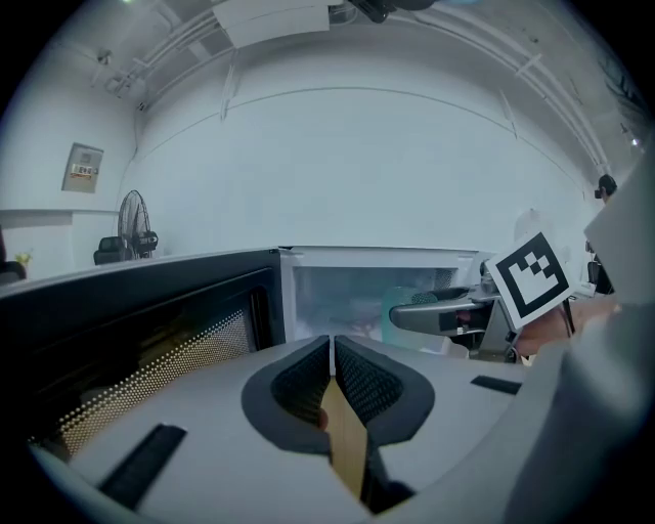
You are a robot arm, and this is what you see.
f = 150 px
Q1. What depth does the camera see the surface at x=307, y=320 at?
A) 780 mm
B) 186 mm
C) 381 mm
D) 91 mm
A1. C)

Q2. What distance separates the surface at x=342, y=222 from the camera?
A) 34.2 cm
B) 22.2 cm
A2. B)

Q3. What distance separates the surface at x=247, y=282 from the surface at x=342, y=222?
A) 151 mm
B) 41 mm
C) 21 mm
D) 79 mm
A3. A)

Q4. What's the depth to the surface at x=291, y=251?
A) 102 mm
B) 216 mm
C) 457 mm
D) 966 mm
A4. B)

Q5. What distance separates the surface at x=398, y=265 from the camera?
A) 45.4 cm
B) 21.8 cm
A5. B)

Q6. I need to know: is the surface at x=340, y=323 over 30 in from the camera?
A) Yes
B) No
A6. B)

